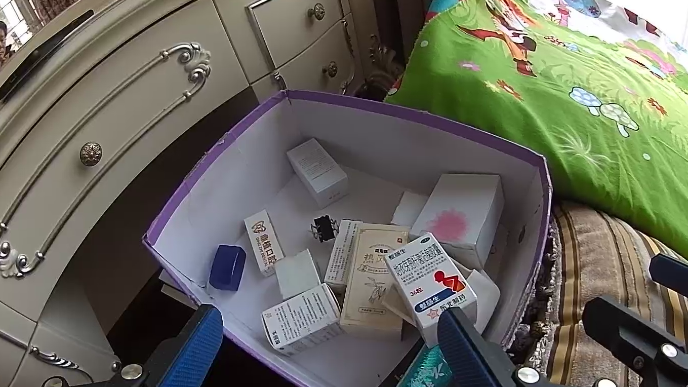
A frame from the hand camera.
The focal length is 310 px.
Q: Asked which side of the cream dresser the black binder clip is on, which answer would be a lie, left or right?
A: Left.
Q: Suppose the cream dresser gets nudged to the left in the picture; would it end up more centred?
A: No.
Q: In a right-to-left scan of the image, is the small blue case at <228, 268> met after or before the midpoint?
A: After.
